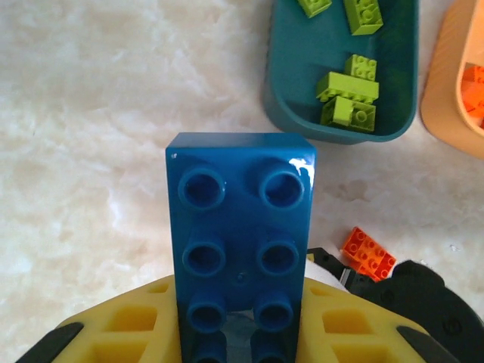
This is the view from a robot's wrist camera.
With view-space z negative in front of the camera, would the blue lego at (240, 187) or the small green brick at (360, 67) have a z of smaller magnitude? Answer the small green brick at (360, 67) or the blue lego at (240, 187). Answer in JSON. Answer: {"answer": "the blue lego"}
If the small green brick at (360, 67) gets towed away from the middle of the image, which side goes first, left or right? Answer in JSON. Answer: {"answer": "right"}
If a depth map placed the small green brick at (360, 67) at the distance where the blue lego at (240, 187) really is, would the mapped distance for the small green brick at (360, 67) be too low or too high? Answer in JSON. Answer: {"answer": "too low"}
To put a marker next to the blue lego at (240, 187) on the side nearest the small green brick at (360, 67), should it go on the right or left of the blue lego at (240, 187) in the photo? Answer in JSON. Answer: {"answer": "right"}
